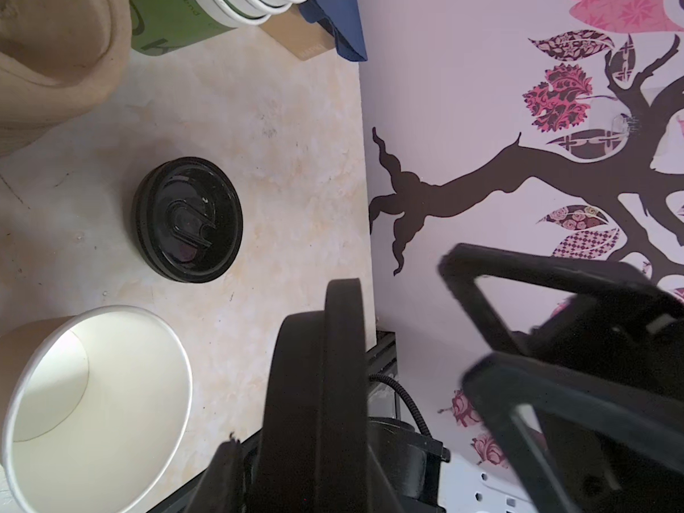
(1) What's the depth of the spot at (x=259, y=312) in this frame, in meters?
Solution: Around 0.397m.
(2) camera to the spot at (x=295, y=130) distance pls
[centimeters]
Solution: Around 46.9cm.
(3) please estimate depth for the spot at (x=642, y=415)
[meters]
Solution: Around 0.112m.
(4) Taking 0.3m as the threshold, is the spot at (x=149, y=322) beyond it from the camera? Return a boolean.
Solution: False
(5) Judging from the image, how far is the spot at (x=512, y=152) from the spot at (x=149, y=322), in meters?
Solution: Around 0.599m.
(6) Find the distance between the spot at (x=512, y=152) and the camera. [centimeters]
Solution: Around 63.1cm.
